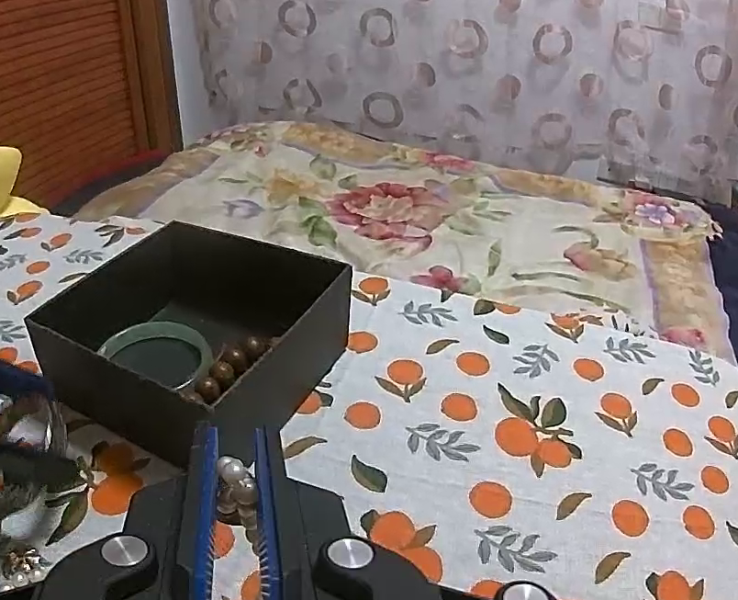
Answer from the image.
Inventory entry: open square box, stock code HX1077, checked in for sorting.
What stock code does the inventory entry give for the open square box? The stock code is HX1077.
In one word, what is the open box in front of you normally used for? Storage
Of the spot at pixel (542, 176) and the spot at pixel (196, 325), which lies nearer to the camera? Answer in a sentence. Of the spot at pixel (542, 176) and the spot at pixel (196, 325), the shallower in depth is the spot at pixel (196, 325).
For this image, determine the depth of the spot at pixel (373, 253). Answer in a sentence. The distance between the lens and the spot at pixel (373, 253) is 100.6 cm.
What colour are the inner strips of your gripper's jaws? Blue
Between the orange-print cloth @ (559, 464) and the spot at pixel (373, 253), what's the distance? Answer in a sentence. Measured point to point, the orange-print cloth @ (559, 464) and the spot at pixel (373, 253) are 75.8 cm apart.
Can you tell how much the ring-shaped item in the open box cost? No, I can't tell its price from what I see.
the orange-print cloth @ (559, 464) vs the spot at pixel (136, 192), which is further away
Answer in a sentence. From the camera's viewpoint, the farther of the orange-print cloth @ (559, 464) and the spot at pixel (136, 192) is the spot at pixel (136, 192).
